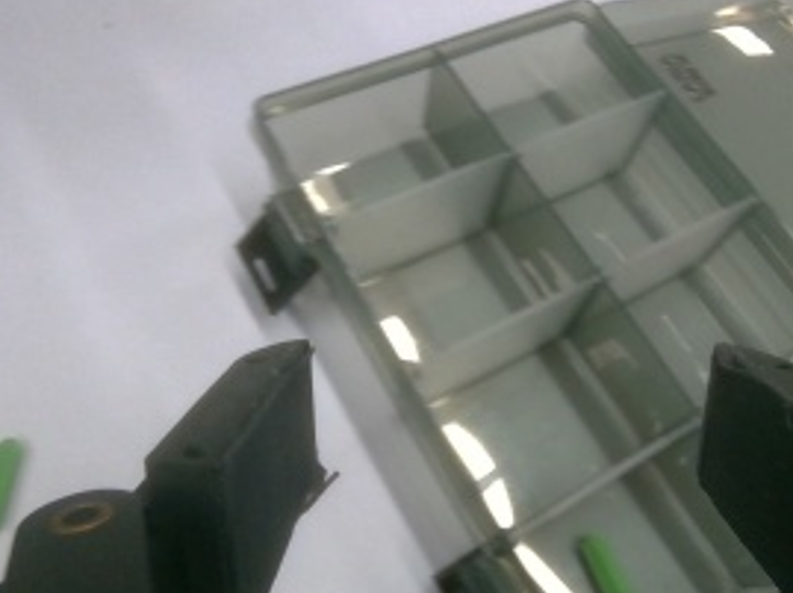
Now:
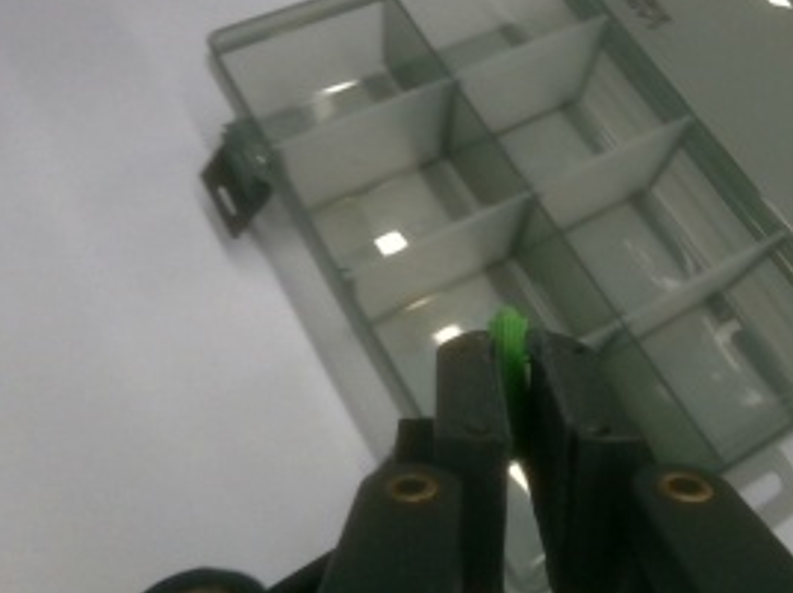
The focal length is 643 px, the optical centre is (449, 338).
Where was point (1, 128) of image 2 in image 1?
[15, 189]
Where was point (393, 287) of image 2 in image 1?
[449, 370]
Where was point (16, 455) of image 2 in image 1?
hidden
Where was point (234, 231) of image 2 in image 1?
[272, 308]
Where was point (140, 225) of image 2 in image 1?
[167, 298]
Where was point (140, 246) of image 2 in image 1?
[167, 320]
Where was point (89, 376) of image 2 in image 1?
[111, 467]
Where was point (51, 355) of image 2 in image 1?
[68, 443]
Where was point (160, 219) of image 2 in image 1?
[189, 291]
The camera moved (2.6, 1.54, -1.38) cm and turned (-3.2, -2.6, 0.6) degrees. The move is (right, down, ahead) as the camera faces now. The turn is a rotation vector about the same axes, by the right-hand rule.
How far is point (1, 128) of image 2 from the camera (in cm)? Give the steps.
In image 1: (15, 189)
Lens distortion: small
With the camera's turn undone = (15, 189) rotated by (3.2, 2.6, -0.6) degrees = (49, 160)
Shift in x = 49 − 1 = 48 px
Pixels from centre = 49 − 449 = -400 px
Depth = (focal length × move right − pixels from centre × move ahead) ÷ shift = (643 × 2.6 − (-400) × (-1.38)) ÷ 48 = (1671.8 − 552) ÷ 48 = 1119.8 ÷ 48 = 23.3 cm
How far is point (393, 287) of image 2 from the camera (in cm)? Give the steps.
In image 1: (449, 370)
Lens distortion: small
With the camera's turn undone = (449, 370) rotated by (3.2, 2.6, -0.6) degrees = (478, 334)
Shift in x = 478 − 393 = 85 px
Pixels from centre = 478 − 449 = 29 px
Depth = (focal length × move right − pixels from centre × move ahead) ÷ shift = (643 × 2.6 − 29 × (-1.38)) ÷ 85 = (1671.8 − (-40.02)) ÷ 85 = 1711.82 ÷ 85 = 20.1 cm
